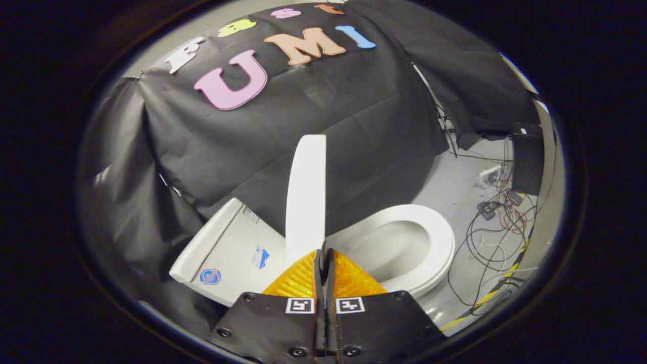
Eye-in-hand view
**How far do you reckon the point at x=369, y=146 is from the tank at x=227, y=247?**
69.6 cm

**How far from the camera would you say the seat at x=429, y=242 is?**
28.7 cm

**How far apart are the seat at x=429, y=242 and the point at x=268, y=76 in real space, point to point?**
86.4 cm

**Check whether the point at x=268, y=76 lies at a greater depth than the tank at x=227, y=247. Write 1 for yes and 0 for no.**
1

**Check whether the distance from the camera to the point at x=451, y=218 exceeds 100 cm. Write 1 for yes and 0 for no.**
0

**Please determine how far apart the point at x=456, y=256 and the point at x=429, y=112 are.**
97.1 cm

